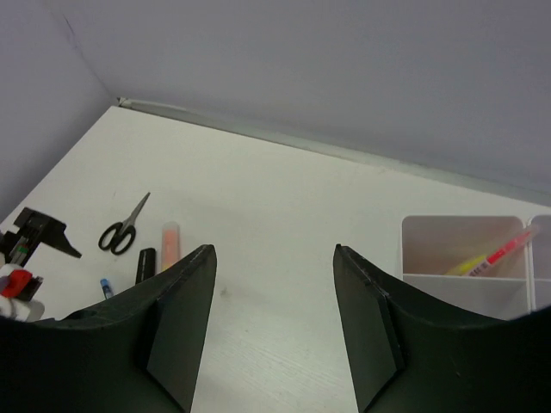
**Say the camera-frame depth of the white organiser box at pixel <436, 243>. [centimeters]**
approx. 31.6 centimetres

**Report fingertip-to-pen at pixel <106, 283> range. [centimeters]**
approx. 42.7 centimetres

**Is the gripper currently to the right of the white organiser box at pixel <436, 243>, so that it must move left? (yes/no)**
no

